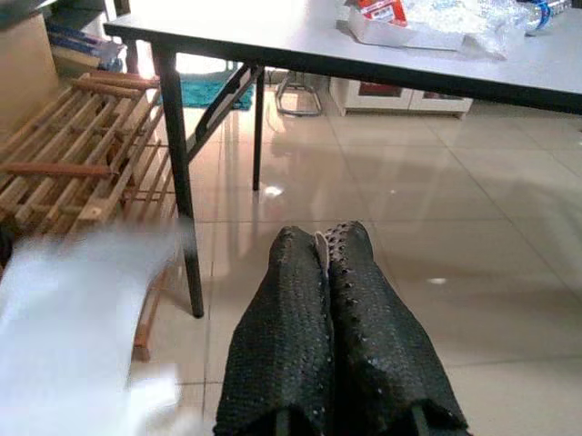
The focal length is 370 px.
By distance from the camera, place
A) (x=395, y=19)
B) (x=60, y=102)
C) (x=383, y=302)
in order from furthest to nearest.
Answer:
1. (x=60, y=102)
2. (x=395, y=19)
3. (x=383, y=302)

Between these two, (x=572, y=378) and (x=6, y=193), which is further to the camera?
(x=572, y=378)

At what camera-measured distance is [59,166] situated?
64.0 centimetres

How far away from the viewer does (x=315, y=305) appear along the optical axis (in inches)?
2.47

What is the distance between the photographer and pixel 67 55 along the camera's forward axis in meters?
1.05

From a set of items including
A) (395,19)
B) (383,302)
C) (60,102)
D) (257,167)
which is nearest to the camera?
(383,302)

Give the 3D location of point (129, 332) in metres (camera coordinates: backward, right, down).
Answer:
(-0.159, -0.070, 0.052)

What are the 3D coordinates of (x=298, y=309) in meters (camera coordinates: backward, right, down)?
(-0.060, 0.001, 0.016)

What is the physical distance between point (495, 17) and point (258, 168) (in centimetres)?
91.3

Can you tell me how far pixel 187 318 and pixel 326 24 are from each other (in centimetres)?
76.9

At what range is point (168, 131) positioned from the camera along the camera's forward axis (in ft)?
2.09

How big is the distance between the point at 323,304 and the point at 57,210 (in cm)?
65.0

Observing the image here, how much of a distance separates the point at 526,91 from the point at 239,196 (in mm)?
1032

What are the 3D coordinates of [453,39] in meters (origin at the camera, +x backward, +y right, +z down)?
(-0.503, 0.226, -0.243)

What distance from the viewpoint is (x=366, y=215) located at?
1310mm

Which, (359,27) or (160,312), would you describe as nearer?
(359,27)

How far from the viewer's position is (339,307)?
6.5 cm

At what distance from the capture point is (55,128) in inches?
30.78

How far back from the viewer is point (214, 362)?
88.2cm

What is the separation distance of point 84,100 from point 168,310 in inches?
22.72

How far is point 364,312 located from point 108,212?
0.63 meters

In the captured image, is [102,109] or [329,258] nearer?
[329,258]

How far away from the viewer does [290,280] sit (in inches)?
2.61
